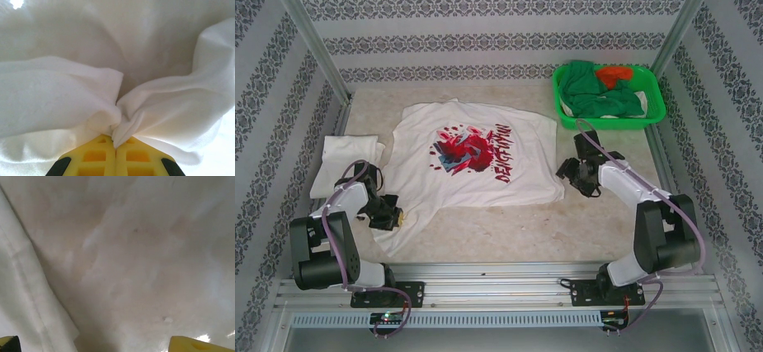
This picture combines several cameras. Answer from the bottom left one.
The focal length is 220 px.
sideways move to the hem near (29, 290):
4.7 centimetres left
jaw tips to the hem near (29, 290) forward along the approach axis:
6.6 centimetres
